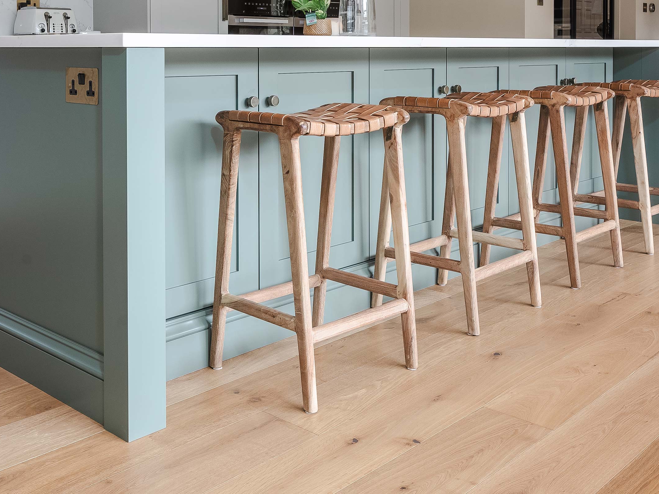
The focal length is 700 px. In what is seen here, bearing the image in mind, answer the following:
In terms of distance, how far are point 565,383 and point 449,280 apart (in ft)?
3.28

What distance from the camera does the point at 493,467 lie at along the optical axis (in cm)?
141

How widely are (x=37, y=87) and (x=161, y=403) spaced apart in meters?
0.82

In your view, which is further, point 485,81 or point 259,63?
point 485,81

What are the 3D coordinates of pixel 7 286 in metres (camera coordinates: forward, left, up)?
(1.94, 0.90, -0.11)

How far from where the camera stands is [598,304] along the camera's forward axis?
2455mm

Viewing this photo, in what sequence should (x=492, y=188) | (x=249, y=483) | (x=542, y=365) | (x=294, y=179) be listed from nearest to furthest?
(x=249, y=483) < (x=294, y=179) < (x=542, y=365) < (x=492, y=188)

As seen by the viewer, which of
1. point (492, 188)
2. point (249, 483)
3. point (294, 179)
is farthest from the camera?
point (492, 188)

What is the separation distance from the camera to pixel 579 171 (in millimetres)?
3338

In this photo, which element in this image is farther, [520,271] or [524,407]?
[520,271]

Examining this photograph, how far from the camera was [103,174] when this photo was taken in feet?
4.98

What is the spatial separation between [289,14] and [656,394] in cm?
318

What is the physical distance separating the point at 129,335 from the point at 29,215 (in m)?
0.53

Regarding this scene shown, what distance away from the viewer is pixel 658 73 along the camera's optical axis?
3556mm

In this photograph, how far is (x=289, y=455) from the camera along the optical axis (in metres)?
1.47

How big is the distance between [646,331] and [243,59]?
1.47 m

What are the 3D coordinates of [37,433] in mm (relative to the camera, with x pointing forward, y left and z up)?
(1581, 666, -424)

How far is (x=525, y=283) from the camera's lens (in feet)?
8.96

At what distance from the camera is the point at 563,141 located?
2.63 m

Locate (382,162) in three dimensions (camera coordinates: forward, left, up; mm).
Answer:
(2393, -180, 289)

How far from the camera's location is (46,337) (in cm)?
180

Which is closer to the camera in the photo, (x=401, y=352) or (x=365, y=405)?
(x=365, y=405)

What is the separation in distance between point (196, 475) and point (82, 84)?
34.6 inches
